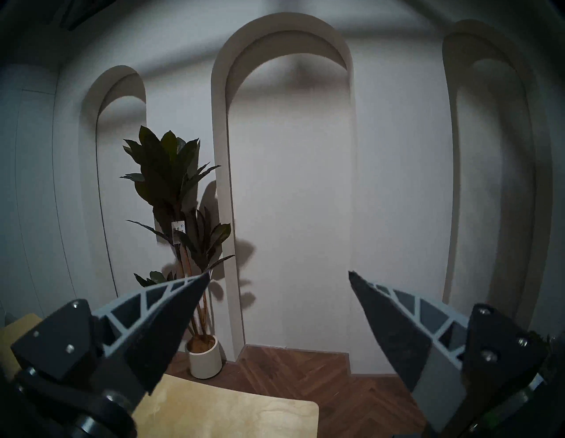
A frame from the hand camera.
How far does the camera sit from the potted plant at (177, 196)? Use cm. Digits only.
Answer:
115.0
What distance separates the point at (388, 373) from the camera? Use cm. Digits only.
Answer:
121.0
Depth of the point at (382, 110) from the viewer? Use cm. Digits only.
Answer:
101.5
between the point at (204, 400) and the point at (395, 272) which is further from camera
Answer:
point at (395, 272)
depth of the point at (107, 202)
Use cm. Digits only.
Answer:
169.7
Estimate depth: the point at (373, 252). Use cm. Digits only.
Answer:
113.0
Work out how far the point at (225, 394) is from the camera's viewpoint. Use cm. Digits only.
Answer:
42.7
